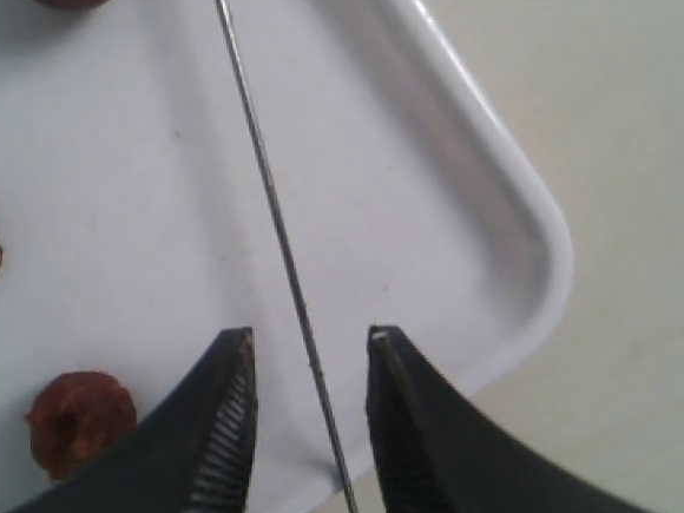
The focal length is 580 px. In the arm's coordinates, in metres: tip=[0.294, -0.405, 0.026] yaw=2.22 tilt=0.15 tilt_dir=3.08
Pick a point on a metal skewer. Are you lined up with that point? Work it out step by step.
Metal skewer: pixel (234, 44)
Where the gripper would land: (298, 305)
Offset right in the picture ≈ -0.014 m
Offset up in the picture ≈ 0.066 m
Picture right, in the arm's axes = (cos(yaw), sin(yaw)) = (cos(2.22), sin(2.22)) = (-0.605, 0.797)
Picture up, in the arm's axes = (-sin(yaw), cos(yaw)) = (-0.797, -0.605)
Move = offset right × picture right + offset up × picture up = -0.014 × (-0.605, 0.797) + 0.066 × (-0.797, -0.605) = (-0.044, -0.051) m
New position = tip + move = (0.294, -0.405) + (-0.044, -0.051) = (0.250, -0.456) m
Length of the move = √((-0.044)² + (-0.051)²) = 0.067 m
Lined up (within 0.02 m)? 0.067 ≥ 0.02, so no
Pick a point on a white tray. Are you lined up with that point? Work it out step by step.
White tray: pixel (92, 130)
Where the gripper would land: (298, 305)
Offset right in the picture ≈ -0.049 m
Offset up in the picture ≈ 0.046 m
Picture right, in the arm's axes = (cos(yaw), sin(yaw)) = (cos(2.22), sin(2.22)) = (-0.605, 0.797)
Picture up, in the arm's axes = (-sin(yaw), cos(yaw)) = (-0.797, -0.605)
Move = offset right × picture right + offset up × picture up = -0.049 × (-0.605, 0.797) + 0.046 × (-0.797, -0.605) = (-0.007, -0.067) m
New position = tip + move = (0.294, -0.405) + (-0.007, -0.067) = (0.287, -0.472) m
Length of the move = √((-0.007)² + (-0.067)²) = 0.067 m
Lined up (within 0.02 m)? 0.067 ≥ 0.02, so no
